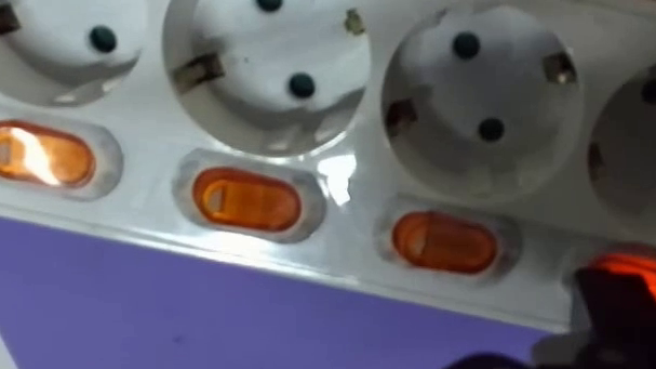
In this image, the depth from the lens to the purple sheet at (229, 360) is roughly 22.6 cm.
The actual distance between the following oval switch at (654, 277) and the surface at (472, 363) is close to 6.3 cm.
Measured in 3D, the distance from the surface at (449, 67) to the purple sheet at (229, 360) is 11.0 cm.
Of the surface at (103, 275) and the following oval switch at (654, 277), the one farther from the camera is the surface at (103, 275).
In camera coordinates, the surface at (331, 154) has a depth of 16.5 cm.
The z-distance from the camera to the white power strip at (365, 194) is 16.6 cm.
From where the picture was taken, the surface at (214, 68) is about 17.1 cm away.
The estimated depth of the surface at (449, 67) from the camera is 16.2 cm.
